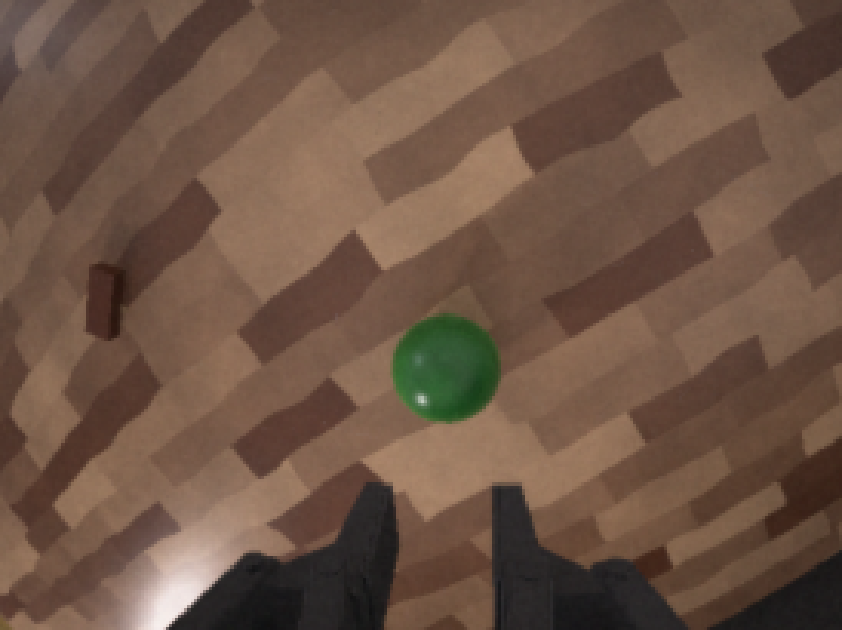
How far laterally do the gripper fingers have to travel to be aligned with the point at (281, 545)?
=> Should be 14 centimeters left.
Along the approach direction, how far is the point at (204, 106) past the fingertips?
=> 18 centimeters more.
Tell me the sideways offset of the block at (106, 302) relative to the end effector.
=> Close to 23 centimeters left.
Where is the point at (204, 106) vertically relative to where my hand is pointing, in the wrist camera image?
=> Go 13 centimeters up.
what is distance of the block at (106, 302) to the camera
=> Somewhere near 27 centimeters.
